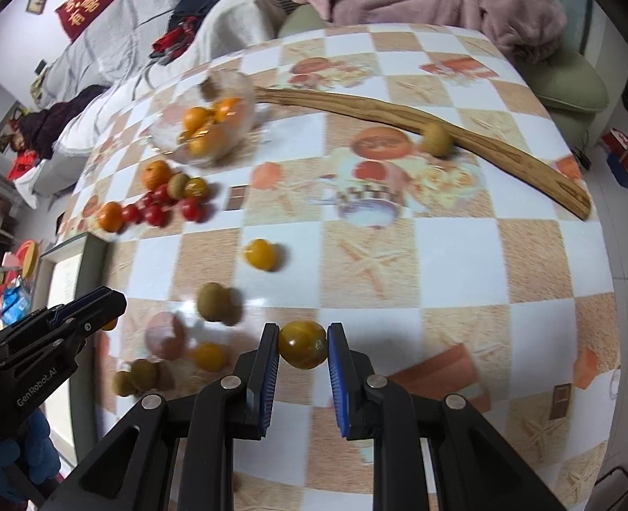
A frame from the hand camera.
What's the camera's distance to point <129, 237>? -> 25 centimeters
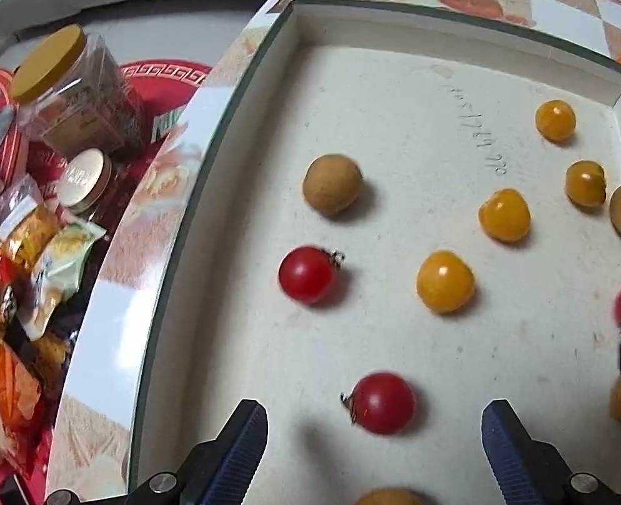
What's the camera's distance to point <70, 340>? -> 30 centimeters
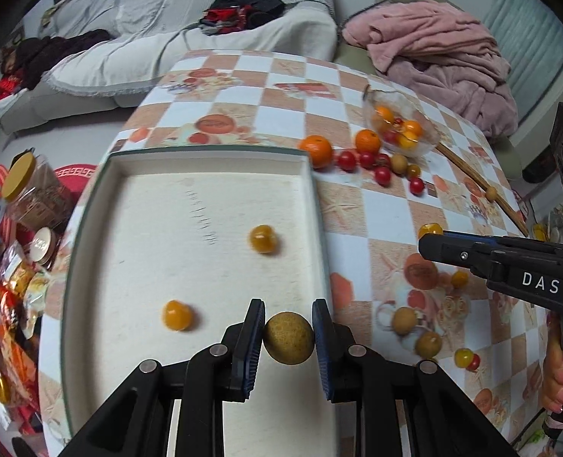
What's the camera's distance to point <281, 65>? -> 37 centimeters
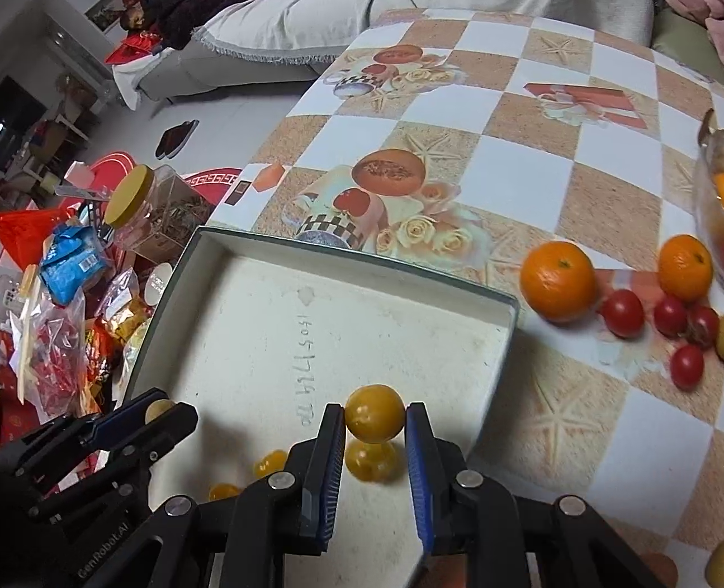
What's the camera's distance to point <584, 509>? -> 6 centimeters
